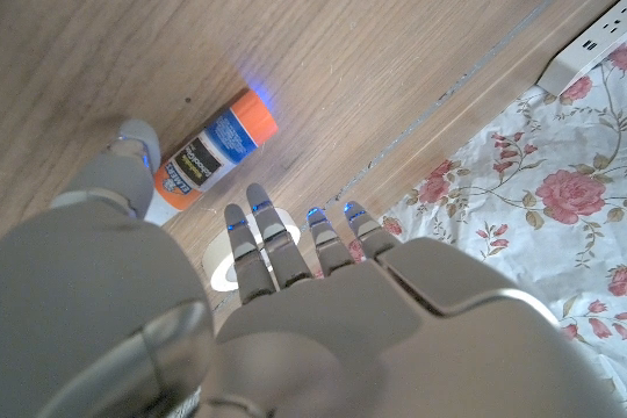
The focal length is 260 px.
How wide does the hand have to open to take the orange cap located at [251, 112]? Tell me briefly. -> 1.7 cm wide.
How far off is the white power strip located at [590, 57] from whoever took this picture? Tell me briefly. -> Around 42.0 cm.
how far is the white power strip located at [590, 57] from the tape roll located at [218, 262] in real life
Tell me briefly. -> Around 63.9 cm, point to point.
